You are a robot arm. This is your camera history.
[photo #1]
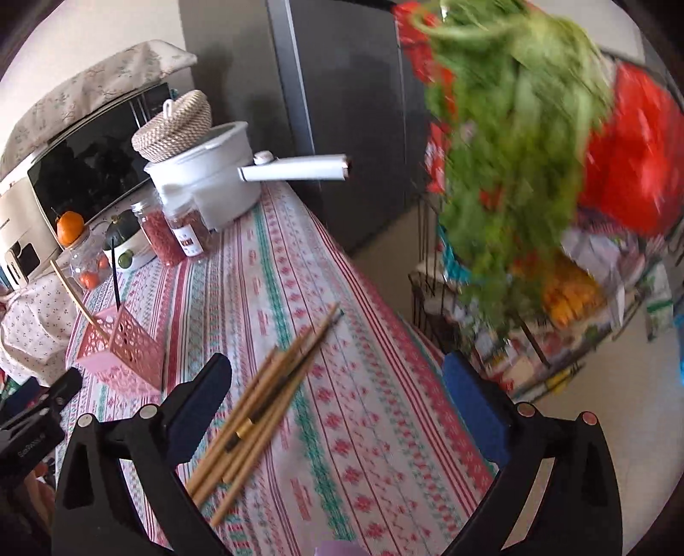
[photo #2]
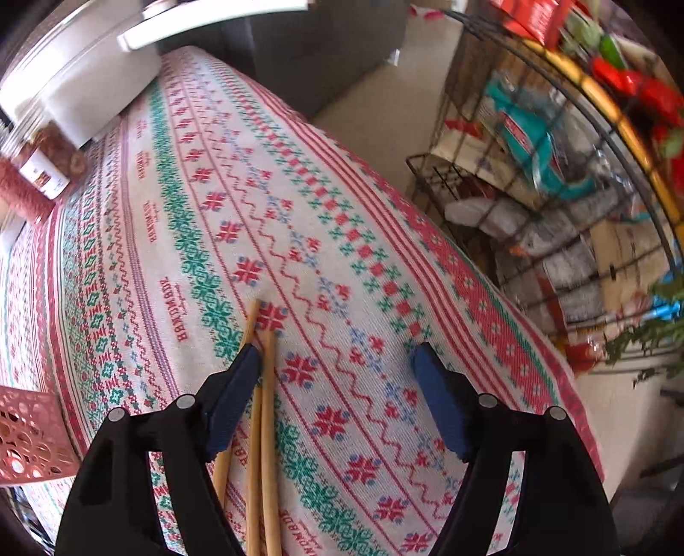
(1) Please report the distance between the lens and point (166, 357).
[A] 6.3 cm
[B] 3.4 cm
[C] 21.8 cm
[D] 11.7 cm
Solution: D
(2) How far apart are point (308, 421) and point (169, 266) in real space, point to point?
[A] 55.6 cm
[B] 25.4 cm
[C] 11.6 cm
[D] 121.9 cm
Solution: C
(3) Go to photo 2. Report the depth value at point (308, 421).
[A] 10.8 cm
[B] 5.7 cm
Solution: A
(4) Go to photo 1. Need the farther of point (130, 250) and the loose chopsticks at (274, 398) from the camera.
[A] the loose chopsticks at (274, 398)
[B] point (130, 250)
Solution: B
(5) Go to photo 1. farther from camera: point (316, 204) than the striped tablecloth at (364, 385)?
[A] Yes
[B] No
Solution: A
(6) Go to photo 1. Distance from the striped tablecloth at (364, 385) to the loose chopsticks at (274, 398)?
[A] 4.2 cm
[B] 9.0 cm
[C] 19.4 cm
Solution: B
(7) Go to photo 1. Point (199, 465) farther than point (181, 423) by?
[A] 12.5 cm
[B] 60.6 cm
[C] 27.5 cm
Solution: A
